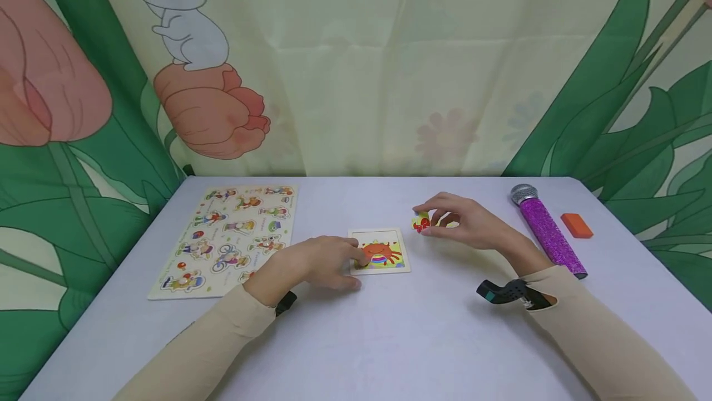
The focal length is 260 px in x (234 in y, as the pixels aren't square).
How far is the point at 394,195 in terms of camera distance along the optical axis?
624 millimetres

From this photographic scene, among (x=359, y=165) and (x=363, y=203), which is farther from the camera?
(x=359, y=165)

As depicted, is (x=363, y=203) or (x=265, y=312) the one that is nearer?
(x=265, y=312)

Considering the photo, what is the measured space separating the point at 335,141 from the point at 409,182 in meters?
0.22

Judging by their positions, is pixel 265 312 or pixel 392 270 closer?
pixel 265 312

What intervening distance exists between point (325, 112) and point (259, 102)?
146mm

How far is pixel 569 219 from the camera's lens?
0.54 meters

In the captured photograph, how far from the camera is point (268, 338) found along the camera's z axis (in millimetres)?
394

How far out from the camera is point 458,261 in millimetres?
479

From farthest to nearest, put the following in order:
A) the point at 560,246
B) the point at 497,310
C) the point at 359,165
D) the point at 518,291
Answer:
the point at 359,165, the point at 560,246, the point at 497,310, the point at 518,291

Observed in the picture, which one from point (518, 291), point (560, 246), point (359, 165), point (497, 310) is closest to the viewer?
point (518, 291)

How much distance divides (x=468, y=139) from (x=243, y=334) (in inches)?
24.37

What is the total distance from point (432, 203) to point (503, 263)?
0.18m

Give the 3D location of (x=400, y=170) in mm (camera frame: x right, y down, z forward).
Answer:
(127, -89, 686)

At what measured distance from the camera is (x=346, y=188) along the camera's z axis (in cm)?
64.3

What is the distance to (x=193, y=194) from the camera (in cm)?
61.6

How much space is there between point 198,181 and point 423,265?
1.924 feet

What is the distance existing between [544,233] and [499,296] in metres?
0.22

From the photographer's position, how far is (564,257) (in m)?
0.45

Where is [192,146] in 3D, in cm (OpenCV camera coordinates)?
(-37.1, -13.8, 60.1)

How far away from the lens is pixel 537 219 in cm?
51.9

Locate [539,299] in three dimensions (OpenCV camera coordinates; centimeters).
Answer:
(24.8, 14.5, 34.3)

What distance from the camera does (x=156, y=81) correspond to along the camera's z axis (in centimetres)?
48.9
